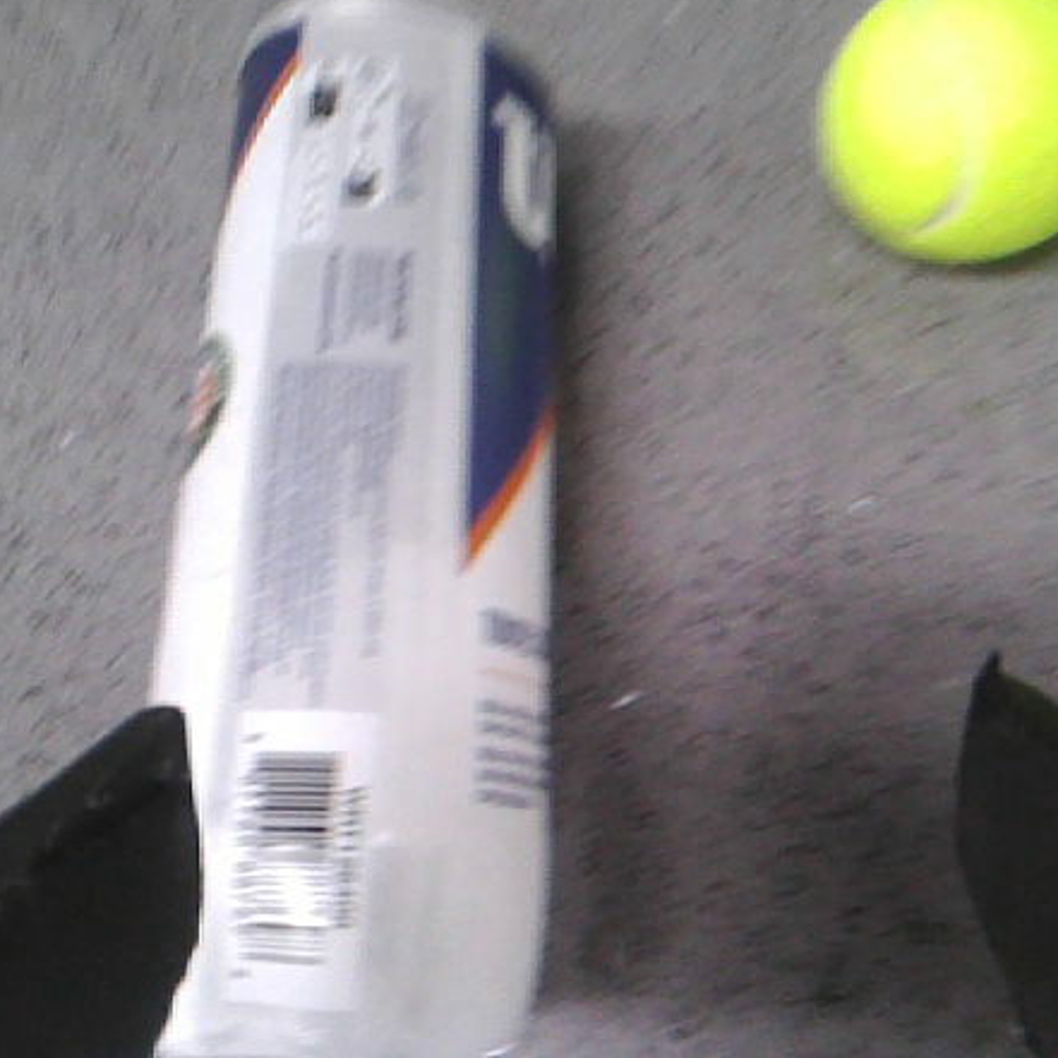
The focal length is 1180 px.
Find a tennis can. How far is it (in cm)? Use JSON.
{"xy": [373, 533], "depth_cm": 21.1}
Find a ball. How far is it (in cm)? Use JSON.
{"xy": [977, 109], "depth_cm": 24.5}
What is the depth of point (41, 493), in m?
0.302
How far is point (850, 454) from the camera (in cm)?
28.1
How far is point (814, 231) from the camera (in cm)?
30.6
